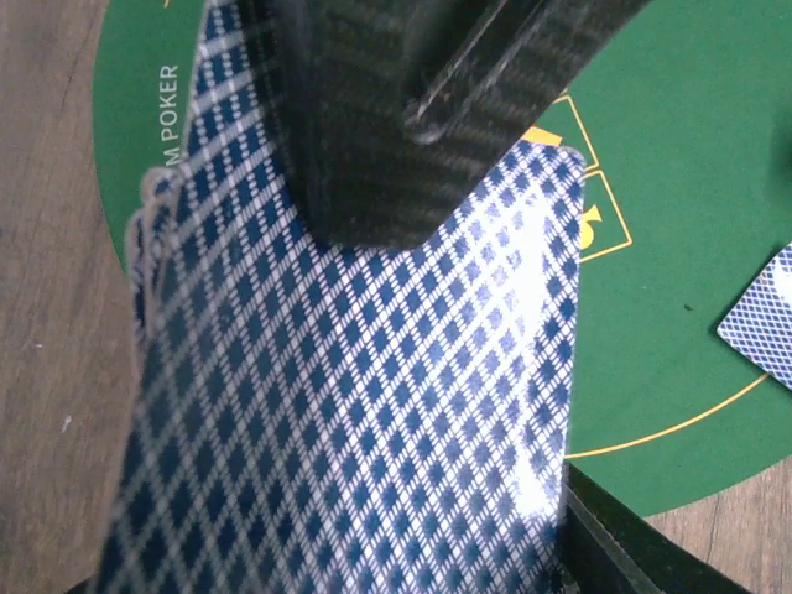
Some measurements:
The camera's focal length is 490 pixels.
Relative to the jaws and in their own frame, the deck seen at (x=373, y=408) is 0.4 centimetres to the left, 3.5 centimetres up and 2.4 centimetres back.
